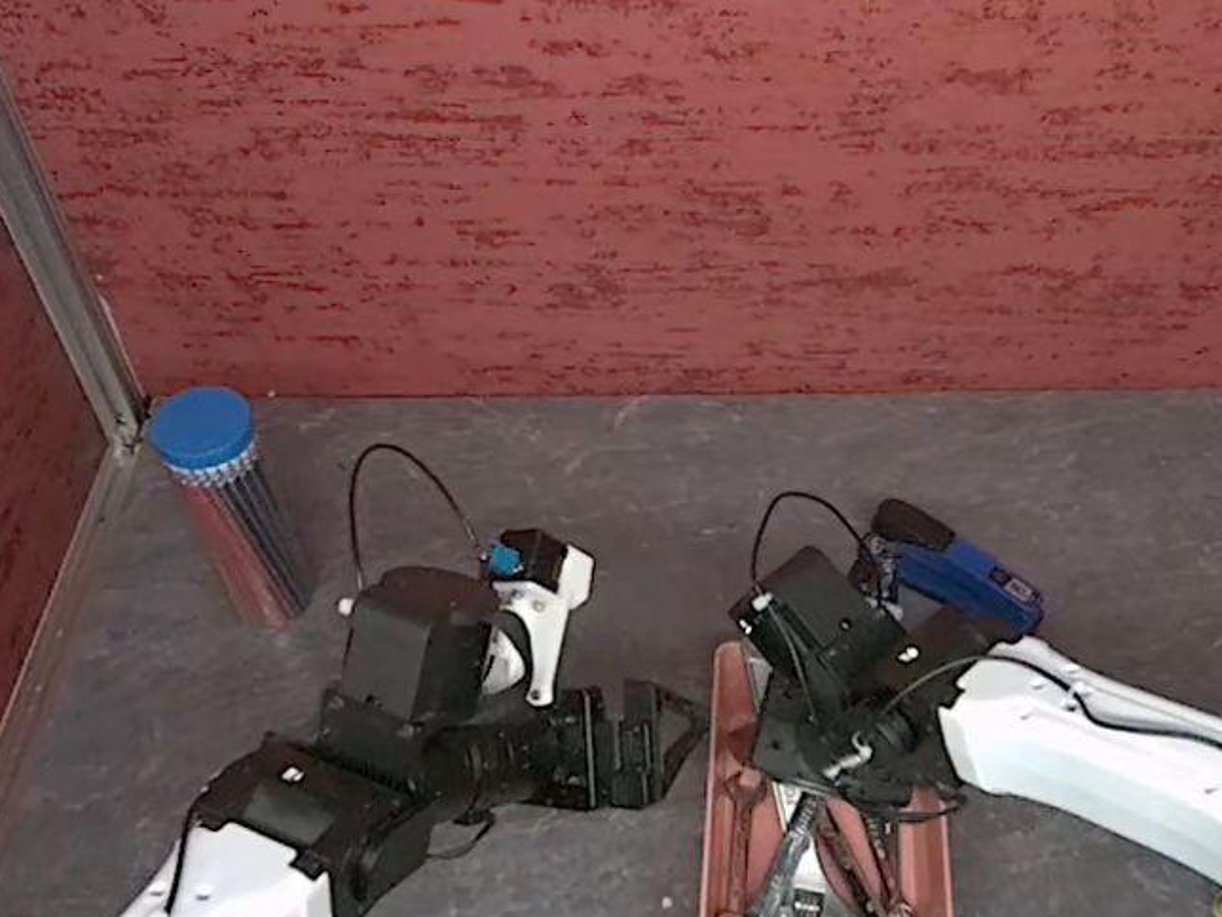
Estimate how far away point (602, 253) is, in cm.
114.2
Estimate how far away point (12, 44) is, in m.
0.99
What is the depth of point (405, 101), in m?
1.03
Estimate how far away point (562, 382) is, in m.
1.26
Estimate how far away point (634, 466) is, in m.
1.20
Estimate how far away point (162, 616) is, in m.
1.09
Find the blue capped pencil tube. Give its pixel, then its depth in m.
(203, 439), 0.937 m
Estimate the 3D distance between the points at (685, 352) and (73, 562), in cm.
56.1
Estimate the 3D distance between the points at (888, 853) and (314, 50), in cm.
70.8
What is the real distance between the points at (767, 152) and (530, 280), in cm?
23.8
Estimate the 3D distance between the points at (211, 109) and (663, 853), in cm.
64.6
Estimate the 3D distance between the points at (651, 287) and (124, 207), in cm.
43.0
